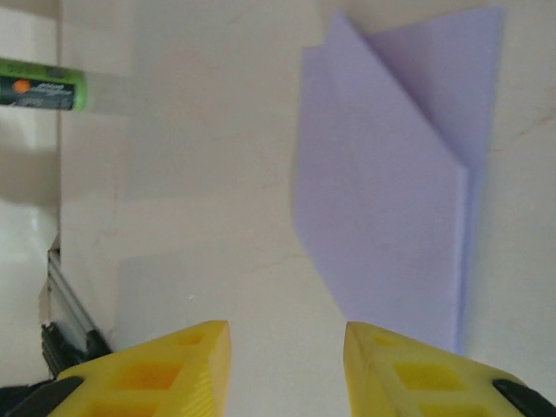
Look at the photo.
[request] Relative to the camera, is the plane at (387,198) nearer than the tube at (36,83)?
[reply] Yes.
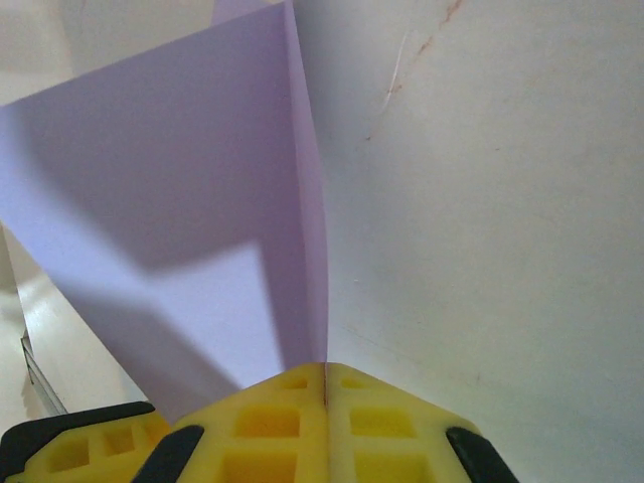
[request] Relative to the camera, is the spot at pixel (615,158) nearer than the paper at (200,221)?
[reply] Yes.
